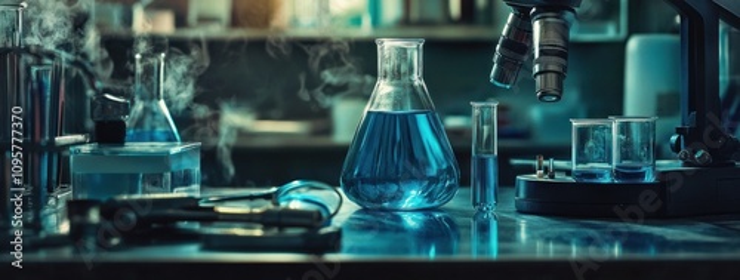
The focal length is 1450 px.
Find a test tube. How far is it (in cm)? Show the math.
Position in the image: (484, 156)
Endpoints: (484, 101), (484, 209)
Size in pixels = 209 - 101 = 108 px
Physical size ≈ 10.2 cm
Depth = focal length × physical size / size in pixels = 1450 × 10.2 / 108 = 136.9 cm
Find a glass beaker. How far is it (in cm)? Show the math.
Position in the image: (400, 140)
Endpoints: (400, 39), (400, 209)
Size in pixels = 209 - 39 = 170 px
Physical size ≈ 16.3 cm
Depth = focal length × physical size / size in pixels = 1450 × 16.3 / 170 = 139.0 cm
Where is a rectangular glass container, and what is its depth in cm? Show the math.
Position in the image: (135, 169)
Endpoints: (71, 172), (199, 166)
Size in pixels = √((199 - 71)² + (172 - 166)²) = 128 px
Physical size ≈ 11.5 cm
Depth = focal length × physical size / size in pixels = 1450 × 11.5 / 128 = 130.3 cm
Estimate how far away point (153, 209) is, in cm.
120.9
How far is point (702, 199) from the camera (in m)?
1.359
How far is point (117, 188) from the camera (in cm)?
130.7
